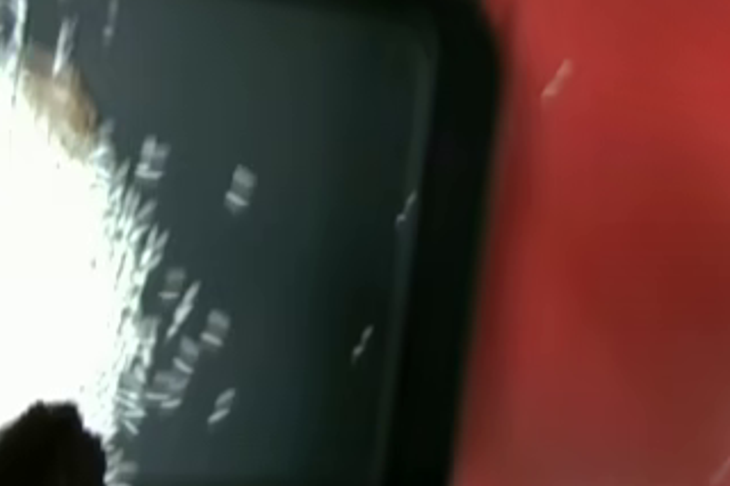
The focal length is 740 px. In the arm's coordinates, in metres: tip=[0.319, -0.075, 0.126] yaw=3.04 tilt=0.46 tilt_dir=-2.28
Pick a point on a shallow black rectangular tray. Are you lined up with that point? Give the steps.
Shallow black rectangular tray: pixel (309, 71)
Where the gripper would land: (330, 257)
Gap right in the image ≈ -0.007 m
Gap up in the image ≈ 0.055 m
Image right, in the arm's axes = (cos(yaw), sin(yaw)) = (cos(3.04), sin(3.04)) = (-0.995, 0.101)
Image up, in the arm's axes = (-sin(yaw), cos(yaw)) = (-0.101, -0.995)
Move = gap right × image right + gap up × image up = -0.007 × (-0.995, 0.101) + 0.055 × (-0.101, -0.995) = (0.001, -0.055) m
New position = tip + move = (0.319, -0.075) + (0.001, -0.055) = (0.320, -0.130) m
Length of the move = √(0.001² + (-0.055)²) = 0.055 m
Lined up (within 0.02 m)? 0.055 ≥ 0.02, so no
